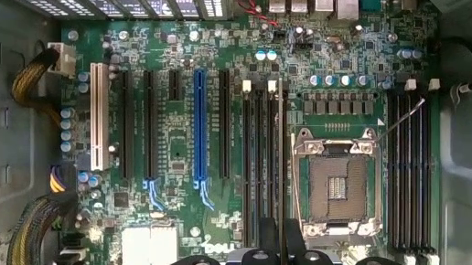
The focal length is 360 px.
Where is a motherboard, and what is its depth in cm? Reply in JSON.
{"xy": [206, 128], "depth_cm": 30.2}
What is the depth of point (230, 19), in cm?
30.2
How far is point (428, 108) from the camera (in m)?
0.31
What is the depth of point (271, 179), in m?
0.30
